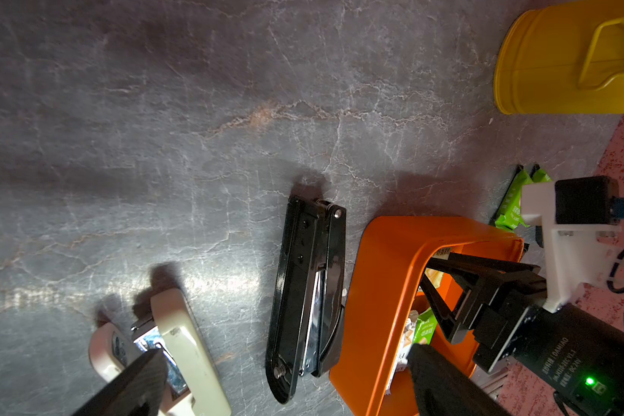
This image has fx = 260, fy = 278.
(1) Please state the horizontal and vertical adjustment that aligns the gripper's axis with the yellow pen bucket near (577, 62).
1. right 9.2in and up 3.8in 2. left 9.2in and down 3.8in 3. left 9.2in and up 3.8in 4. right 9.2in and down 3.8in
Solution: 1
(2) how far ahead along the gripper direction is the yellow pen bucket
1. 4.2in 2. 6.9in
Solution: 2
